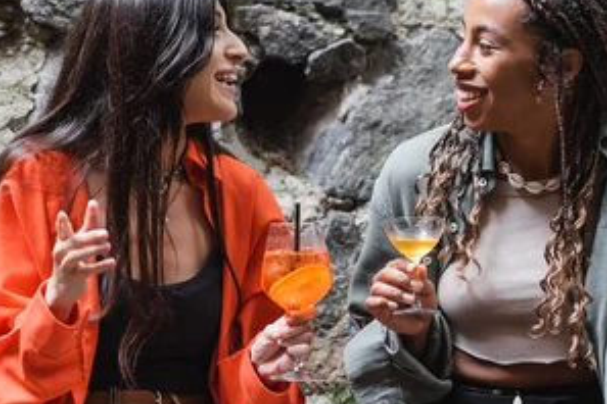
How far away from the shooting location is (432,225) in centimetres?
193

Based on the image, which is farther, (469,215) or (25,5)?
(25,5)

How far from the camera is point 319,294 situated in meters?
1.95

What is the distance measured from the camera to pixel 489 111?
82.7 inches

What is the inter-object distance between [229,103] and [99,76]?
21 cm

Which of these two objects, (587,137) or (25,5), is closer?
(587,137)

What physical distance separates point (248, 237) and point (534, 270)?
0.48 meters

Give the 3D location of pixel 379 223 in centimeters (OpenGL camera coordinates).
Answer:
(13, -4, -228)

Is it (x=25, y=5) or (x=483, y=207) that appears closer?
(x=483, y=207)

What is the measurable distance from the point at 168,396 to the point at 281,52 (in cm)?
83

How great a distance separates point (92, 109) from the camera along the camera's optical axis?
7.02 feet

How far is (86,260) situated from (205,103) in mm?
430

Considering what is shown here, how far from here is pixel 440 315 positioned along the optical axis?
2139 millimetres

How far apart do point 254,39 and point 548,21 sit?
74cm

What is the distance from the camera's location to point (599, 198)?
214 cm

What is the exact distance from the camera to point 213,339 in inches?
83.9

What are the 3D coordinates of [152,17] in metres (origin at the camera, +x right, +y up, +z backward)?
(-0.24, 0.29, -2.10)

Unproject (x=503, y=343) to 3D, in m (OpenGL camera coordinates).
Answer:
(0.32, -0.23, -2.13)

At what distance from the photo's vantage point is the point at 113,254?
2.06m

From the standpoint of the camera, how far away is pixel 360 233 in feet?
8.73

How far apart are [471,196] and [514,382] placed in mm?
314
